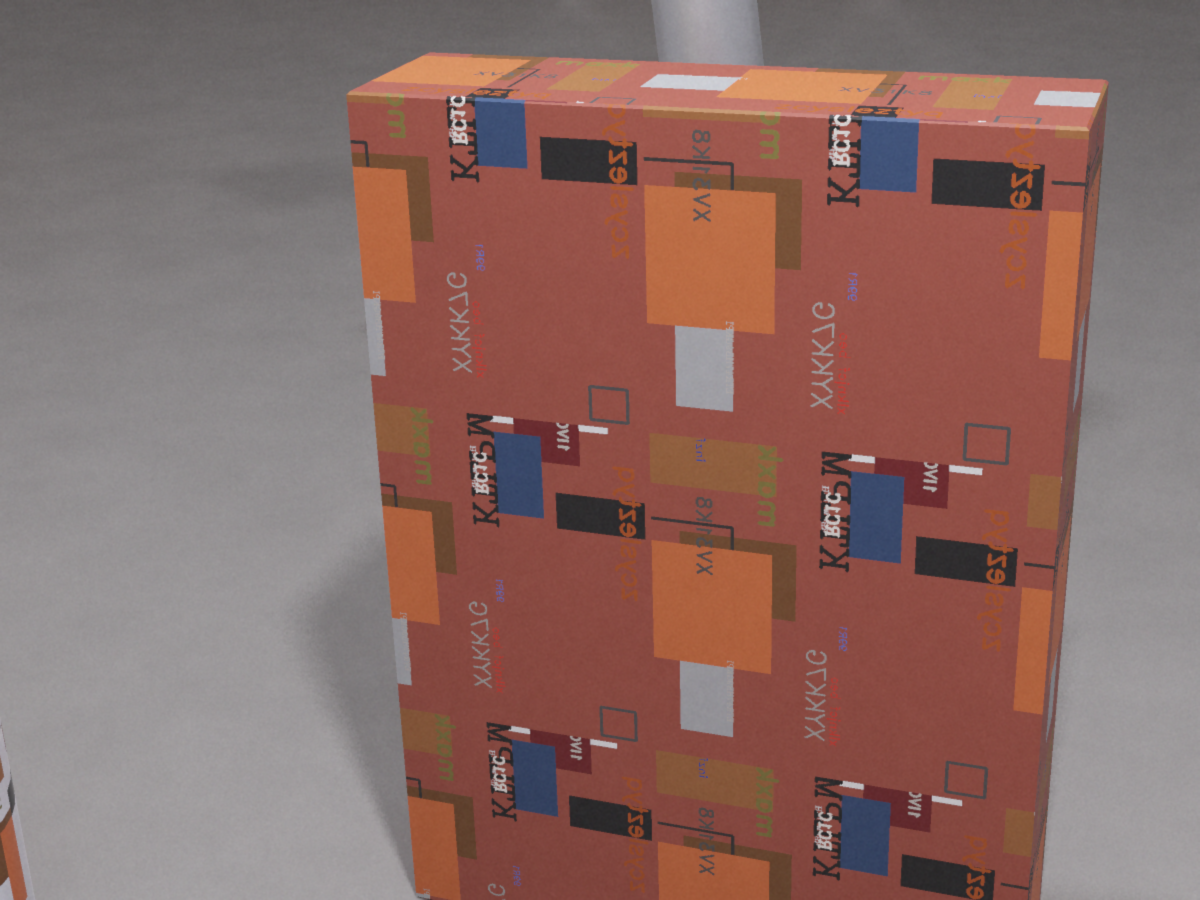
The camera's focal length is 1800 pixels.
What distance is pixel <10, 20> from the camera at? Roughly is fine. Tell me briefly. Close to 87 inches.
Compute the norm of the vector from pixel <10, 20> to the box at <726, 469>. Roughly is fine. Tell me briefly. Estimated: 76 inches.
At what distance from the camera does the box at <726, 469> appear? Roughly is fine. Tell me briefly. It's roughly 20 inches from the lens.
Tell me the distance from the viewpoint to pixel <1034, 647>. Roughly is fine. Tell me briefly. 20 inches.
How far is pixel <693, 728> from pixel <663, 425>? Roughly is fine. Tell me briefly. I'd say 4 inches.
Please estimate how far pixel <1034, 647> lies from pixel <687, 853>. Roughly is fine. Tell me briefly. Roughly 5 inches.
